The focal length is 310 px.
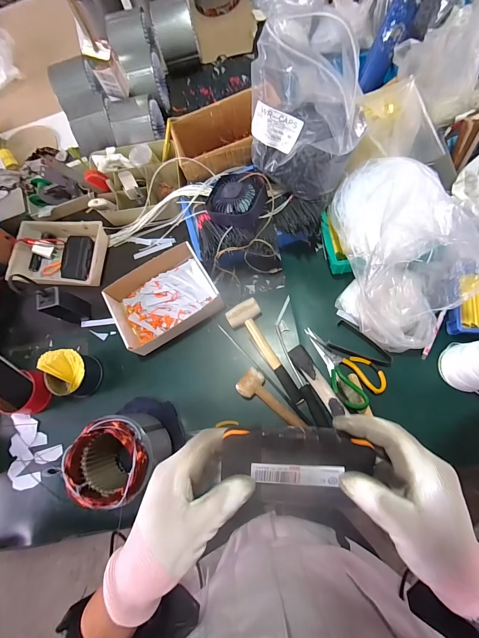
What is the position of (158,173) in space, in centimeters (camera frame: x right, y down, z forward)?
(-20.9, -37.3, 79.5)

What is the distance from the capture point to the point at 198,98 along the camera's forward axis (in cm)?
96.9

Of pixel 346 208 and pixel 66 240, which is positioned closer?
pixel 346 208

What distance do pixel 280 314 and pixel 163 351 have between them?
301 millimetres

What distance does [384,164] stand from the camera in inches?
24.54

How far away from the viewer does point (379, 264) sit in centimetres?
51.9

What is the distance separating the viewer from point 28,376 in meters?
0.719

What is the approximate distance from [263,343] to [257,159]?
401 millimetres

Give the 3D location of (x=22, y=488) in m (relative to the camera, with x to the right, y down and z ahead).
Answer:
(-0.516, 0.401, 0.736)

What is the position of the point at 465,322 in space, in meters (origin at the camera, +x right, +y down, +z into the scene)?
(0.488, 0.009, 0.670)

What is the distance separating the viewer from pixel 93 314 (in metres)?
0.830

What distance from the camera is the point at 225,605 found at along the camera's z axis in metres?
0.294

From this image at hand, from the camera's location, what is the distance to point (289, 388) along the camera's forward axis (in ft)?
2.284

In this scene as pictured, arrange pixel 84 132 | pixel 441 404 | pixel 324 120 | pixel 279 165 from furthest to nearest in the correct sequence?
pixel 84 132, pixel 441 404, pixel 279 165, pixel 324 120

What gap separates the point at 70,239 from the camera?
0.855 metres

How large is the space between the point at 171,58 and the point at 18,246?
0.709 m

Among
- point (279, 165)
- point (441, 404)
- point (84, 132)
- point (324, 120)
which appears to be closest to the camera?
point (324, 120)

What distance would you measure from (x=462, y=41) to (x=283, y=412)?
0.815 m

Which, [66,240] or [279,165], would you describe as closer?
[279,165]

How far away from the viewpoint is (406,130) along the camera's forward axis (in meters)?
0.671

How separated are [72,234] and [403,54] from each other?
3.089 feet

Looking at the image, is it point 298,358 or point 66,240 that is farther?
point 66,240

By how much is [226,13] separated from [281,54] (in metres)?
0.784
